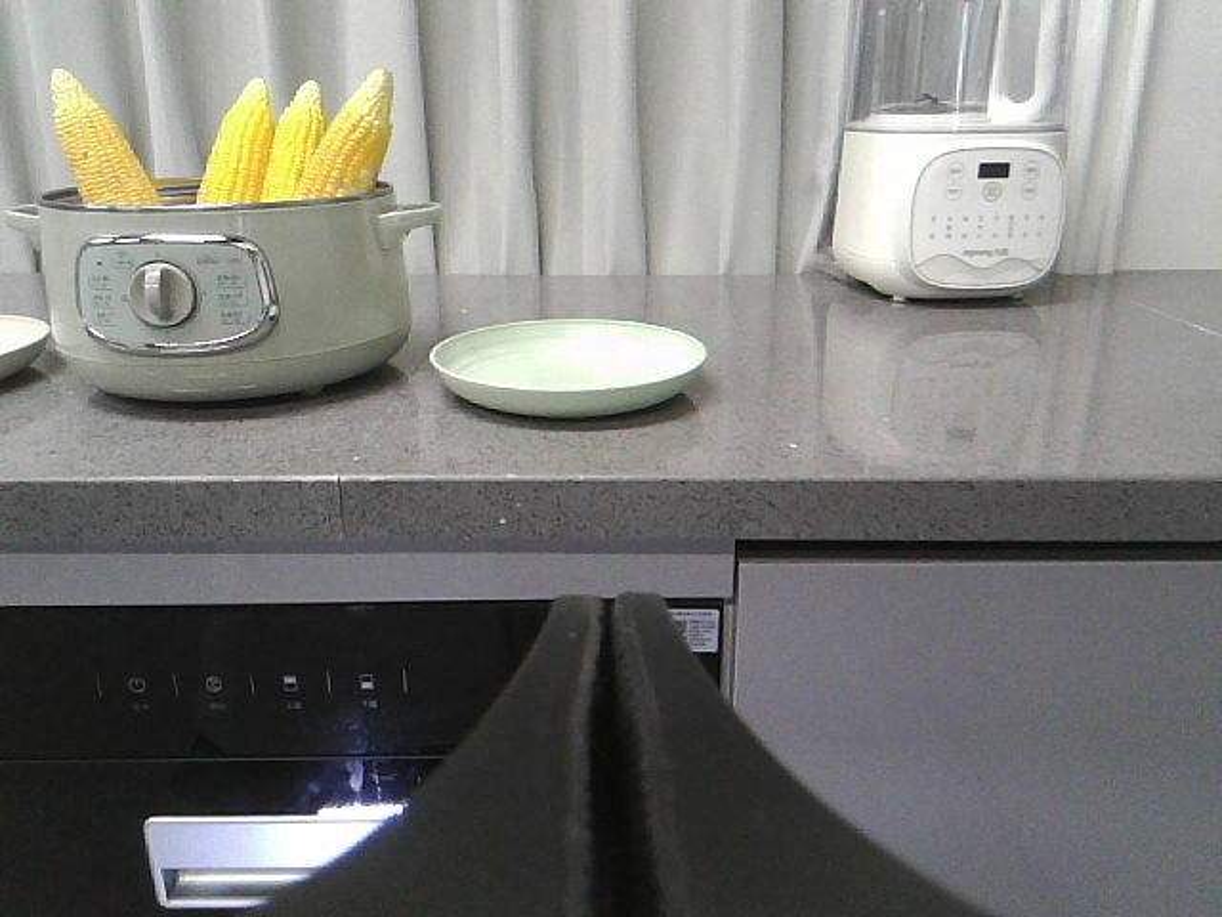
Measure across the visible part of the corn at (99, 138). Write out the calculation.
True size ~ 4.2 cm
Edges: (67, 158), (120, 127)
Size in the image = sqrt((120 - 67)**2 + (158 - 127)**2) = 61 px
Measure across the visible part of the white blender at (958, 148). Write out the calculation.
True size ~ 21.2 cm
Edges: (842, 144), (1064, 153)
Size in the image = sqrt((1064 - 842)**2 + (153 - 144)**2) = 222 px
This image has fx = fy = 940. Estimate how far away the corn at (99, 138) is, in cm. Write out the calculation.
Distance = focal length * true size / size in the image = 940 * 4.2 / 61 = 64.7 cm
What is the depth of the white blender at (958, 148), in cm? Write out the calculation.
Distance = focal length * true size / size in the image = 940 * 21.2 / 222 = 89.8 cm
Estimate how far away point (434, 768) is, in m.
0.612
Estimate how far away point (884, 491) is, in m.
0.533
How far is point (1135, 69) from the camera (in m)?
1.045
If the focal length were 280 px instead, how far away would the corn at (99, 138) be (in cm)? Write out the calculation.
Distance = focal length * true size / size in the image = 280 * 4.2 / 61 = 19.3 cm
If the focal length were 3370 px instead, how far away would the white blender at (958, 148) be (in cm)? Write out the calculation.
Distance = focal length * true size / size in the image = 3370 * 21.2 / 222 = 321.8 cm
